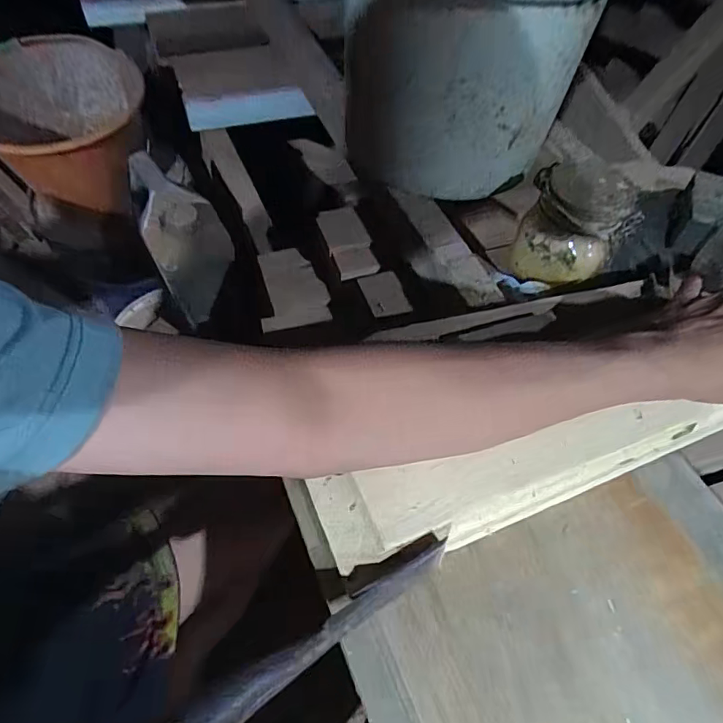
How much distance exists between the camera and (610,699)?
27.9cm

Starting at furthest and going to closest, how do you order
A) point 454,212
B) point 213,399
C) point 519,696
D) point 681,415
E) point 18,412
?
1. point 454,212
2. point 681,415
3. point 519,696
4. point 213,399
5. point 18,412

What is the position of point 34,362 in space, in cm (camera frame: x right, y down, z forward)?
(-12.5, 0.0, 19.4)

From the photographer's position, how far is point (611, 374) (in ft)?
1.028

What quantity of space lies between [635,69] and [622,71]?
0.029 m

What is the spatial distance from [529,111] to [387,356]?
1.232ft

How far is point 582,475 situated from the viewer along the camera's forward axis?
33.0 cm

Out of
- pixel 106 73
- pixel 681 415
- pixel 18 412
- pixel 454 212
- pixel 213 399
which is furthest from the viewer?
pixel 106 73

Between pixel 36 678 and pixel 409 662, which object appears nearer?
pixel 409 662

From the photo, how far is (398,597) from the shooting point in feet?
0.965

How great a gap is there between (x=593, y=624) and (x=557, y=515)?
64 mm

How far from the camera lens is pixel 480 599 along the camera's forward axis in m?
0.302

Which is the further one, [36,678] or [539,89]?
[539,89]

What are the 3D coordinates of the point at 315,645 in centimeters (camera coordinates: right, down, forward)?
(-2.3, 14.4, 25.6)

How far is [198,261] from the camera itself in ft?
2.732

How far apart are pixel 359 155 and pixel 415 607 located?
72.6 centimetres

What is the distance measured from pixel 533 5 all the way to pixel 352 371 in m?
0.367

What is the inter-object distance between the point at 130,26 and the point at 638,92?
113.7cm

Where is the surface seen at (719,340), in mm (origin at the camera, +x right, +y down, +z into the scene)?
(239, -14, 337)

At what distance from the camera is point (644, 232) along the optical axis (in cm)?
58.3

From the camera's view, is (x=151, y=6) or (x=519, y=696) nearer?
(x=519, y=696)

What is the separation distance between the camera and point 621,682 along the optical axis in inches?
11.18

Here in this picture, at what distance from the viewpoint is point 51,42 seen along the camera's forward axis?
0.910m
